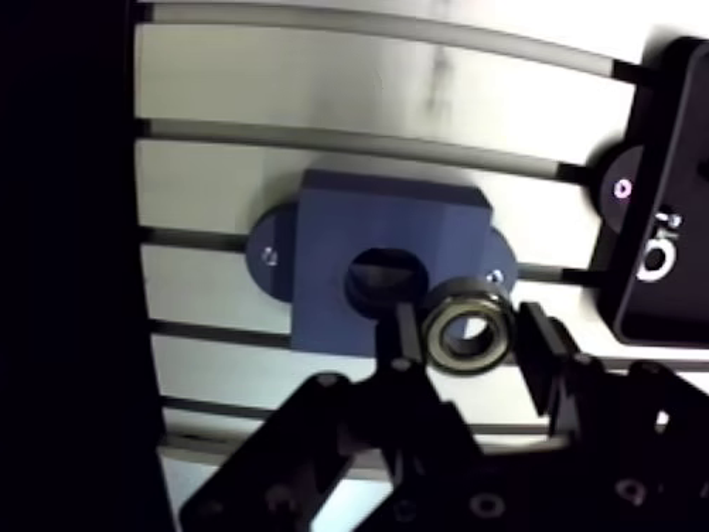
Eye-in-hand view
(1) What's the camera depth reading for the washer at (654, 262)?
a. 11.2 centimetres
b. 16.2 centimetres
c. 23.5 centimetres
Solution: c. 23.5 centimetres
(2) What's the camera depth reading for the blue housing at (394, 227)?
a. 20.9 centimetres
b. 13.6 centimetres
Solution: a. 20.9 centimetres
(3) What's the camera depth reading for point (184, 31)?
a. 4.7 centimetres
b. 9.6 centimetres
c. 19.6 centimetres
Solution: c. 19.6 centimetres
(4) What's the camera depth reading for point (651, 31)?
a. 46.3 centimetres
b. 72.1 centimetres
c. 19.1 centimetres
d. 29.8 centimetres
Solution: c. 19.1 centimetres
